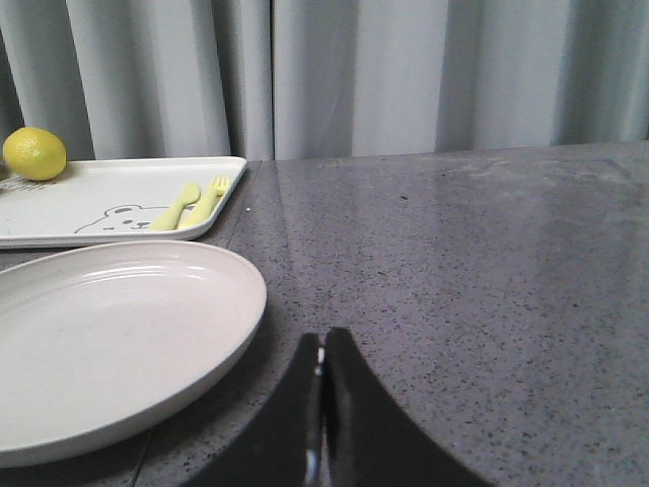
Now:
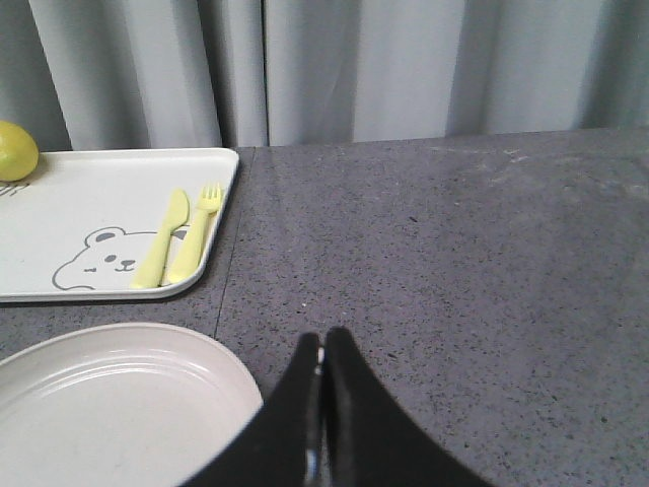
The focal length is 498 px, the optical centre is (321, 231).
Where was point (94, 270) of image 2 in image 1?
[113, 228]
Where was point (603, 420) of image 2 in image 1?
[577, 304]
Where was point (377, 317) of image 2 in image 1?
[370, 251]
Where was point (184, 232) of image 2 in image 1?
[193, 207]
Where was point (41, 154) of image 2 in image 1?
[68, 160]
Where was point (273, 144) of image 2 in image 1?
[278, 159]
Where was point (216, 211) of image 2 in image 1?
[223, 194]
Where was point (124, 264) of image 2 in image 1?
[139, 224]
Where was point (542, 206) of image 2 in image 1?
[522, 188]
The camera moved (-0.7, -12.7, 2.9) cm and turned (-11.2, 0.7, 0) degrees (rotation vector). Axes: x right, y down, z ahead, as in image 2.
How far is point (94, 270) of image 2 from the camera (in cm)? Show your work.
In image 1: (113, 228)
Lens distortion: small
Without the rotation = (113, 228) rotated by (11.2, -0.7, 0) degrees = (101, 129)
Shift in y = 129 - 270 = -141 px
Pixels from centre = 129 - 231 = -102 px
Depth = (focal length * move down - pixels from centre * move ahead) / shift = (498 * (-12.7) - (-102) * 2.9) / (-141) = (-6324.6 - (-295.8)) / (-141) = -6028.8 / (-141) = 42.8 cm
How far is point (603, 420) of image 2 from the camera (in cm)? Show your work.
In image 1: (577, 304)
Lens distortion: small
Without the rotation = (577, 304) rotated by (11.2, -0.7, 0) degrees = (567, 206)
Shift in y = 206 - 420 = -214 px
Pixels from centre = 206 - 231 = -25 px
Depth = (focal length * move down - pixels from centre * move ahead) / shift = (498 * (-12.7) - (-25) * 2.9) / (-214) = (-6324.6 - (-72.5)) / (-214) = -6252.1 / (-214) = 29.2 cm
